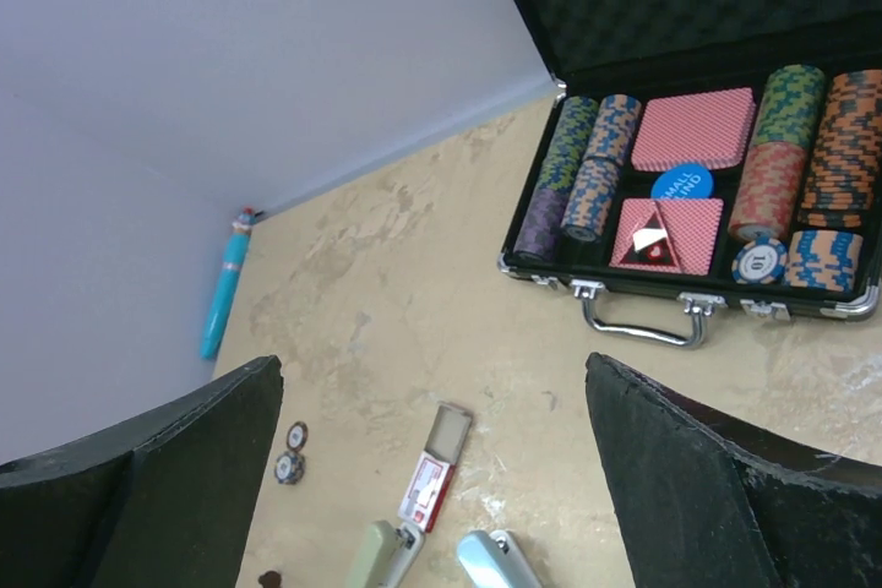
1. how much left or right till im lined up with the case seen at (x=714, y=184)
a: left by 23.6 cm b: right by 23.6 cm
b: right by 23.6 cm
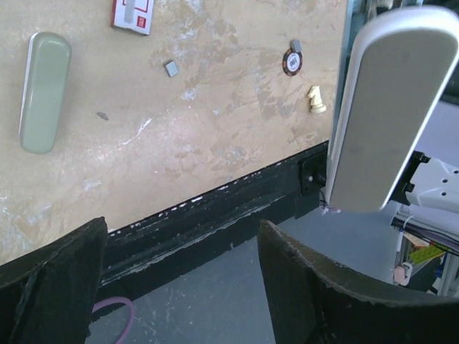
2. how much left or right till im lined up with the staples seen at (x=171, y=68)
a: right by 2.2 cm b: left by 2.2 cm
b: left by 2.2 cm
